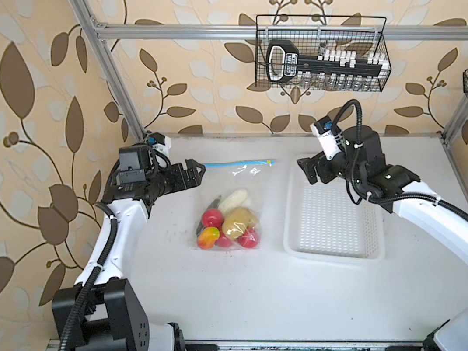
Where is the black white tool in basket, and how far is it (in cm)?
(284, 62), 84.9 cm
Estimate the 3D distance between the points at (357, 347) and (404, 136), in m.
0.772
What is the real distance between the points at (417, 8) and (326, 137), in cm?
50.2
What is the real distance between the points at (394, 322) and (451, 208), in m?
0.459
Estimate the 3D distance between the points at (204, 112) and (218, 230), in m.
0.490
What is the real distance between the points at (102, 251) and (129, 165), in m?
0.219
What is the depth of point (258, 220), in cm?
99.4
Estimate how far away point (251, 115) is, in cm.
118.9
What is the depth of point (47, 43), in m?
0.781
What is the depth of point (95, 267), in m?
0.441
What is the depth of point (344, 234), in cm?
96.7
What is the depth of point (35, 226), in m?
0.738
